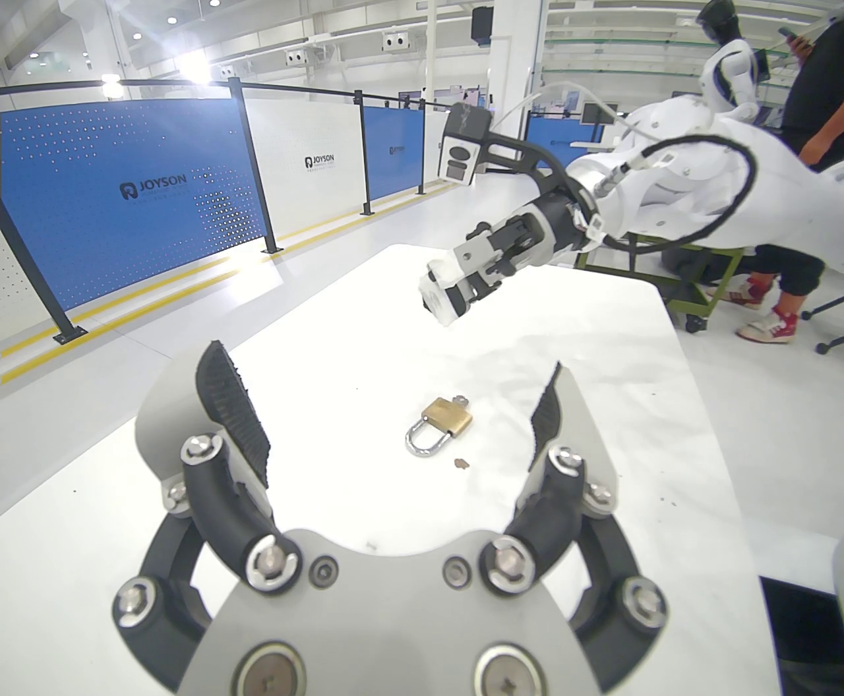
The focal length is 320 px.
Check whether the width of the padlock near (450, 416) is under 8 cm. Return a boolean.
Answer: true
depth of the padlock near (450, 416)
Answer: approximately 33.3 cm
